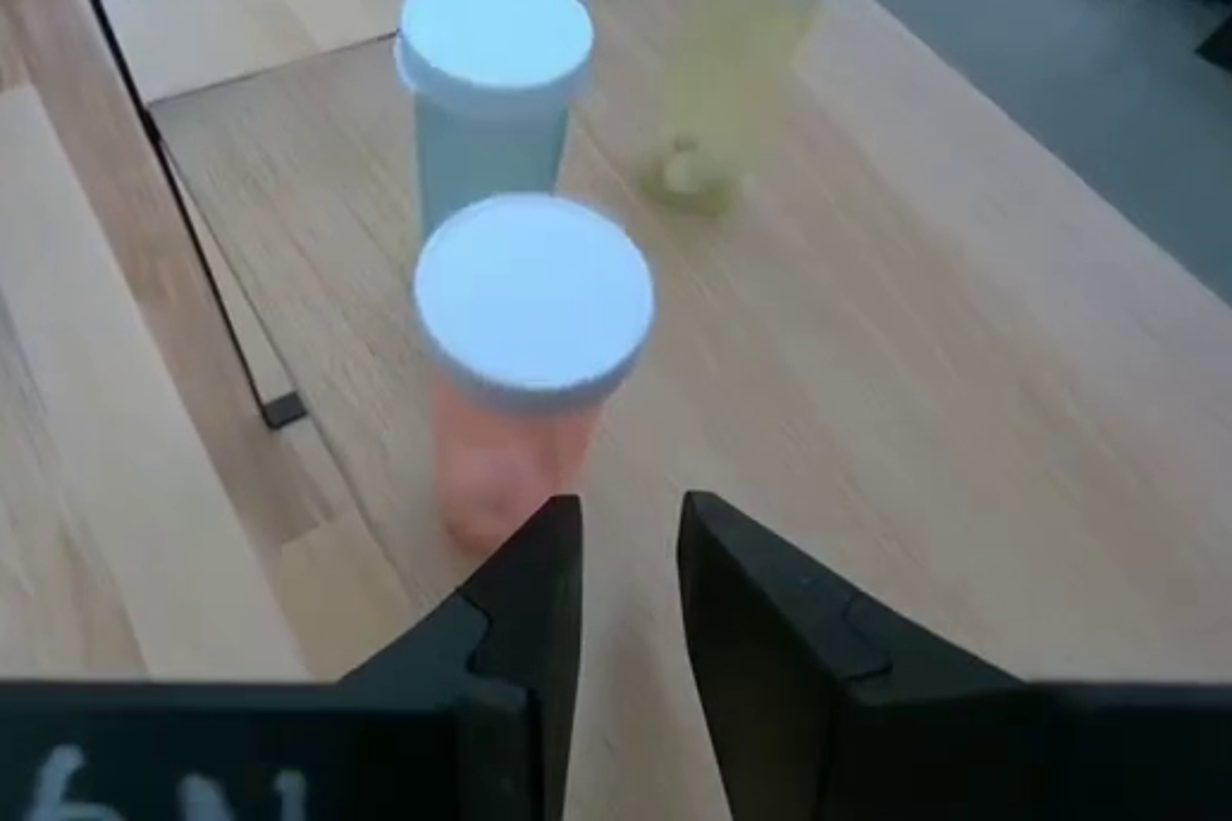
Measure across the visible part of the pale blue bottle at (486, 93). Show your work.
True span ≈ 2.5 cm
Opposite edges: (413, 104), (583, 79)
Apparent span = √((583 - 413)² + (104 - 79)²) = 172 px
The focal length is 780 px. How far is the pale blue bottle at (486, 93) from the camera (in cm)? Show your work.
Distance = focal length · true span / apparent span = 780 · 2.5 / 172 = 11.3 cm
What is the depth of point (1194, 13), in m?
1.970
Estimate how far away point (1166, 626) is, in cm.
14.0
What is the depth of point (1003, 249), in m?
0.182
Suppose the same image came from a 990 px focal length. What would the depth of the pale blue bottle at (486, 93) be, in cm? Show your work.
Distance = focal length · true span / apparent span = 990 · 2.5 / 172 = 14.4 cm
